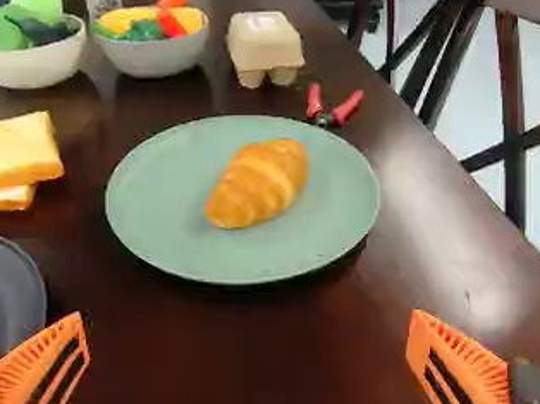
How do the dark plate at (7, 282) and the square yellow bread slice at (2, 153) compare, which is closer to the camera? The dark plate.
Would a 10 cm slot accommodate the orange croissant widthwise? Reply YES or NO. YES.
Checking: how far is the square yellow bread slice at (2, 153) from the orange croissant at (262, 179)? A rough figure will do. 25 cm.
